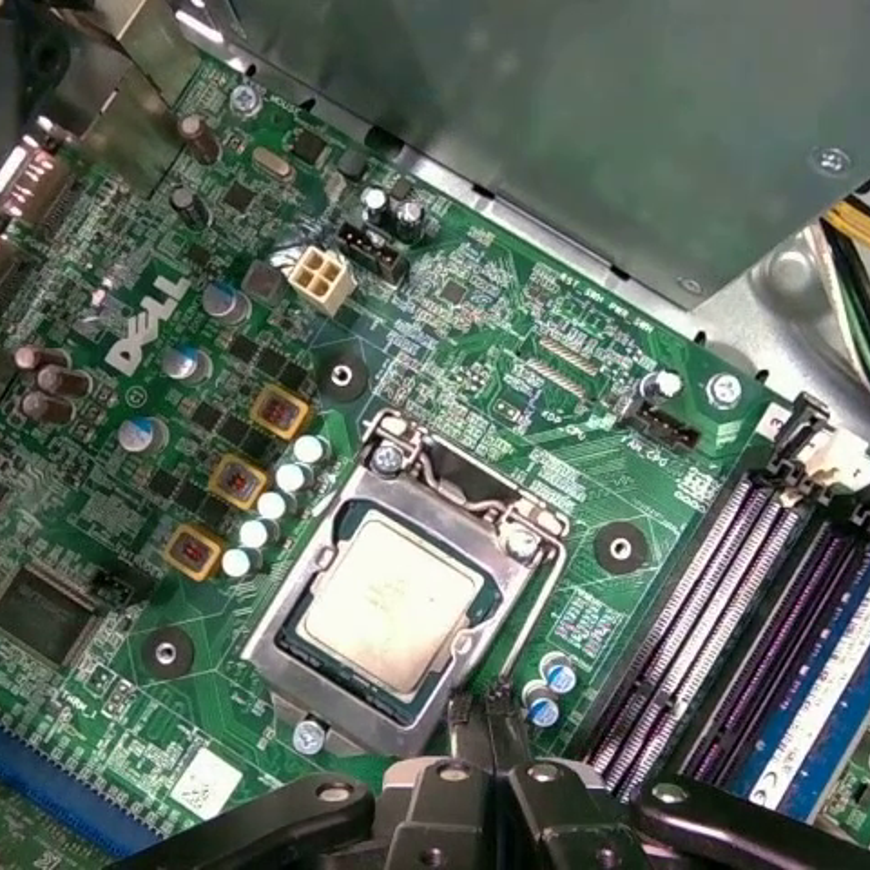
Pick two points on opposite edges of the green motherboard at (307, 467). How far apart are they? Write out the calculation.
Physical span ~ 15.9 cm
Opposite edges: (113, 800), (461, 205)
Apparent span = sqrt((461 - 113)**2 + (800 - 205)**2) = 689 px
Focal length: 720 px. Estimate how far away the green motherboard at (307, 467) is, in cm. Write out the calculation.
Distance from the camera = focal length * physical span / apparent span = 720 * 15.9 / 689 = 16.6 cm
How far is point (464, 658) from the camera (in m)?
0.158
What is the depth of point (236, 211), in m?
0.172
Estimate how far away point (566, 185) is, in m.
0.153
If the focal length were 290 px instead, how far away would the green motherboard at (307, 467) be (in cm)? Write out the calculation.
Distance from the camera = focal length * physical span / apparent span = 290 * 15.9 / 689 = 6.7 cm
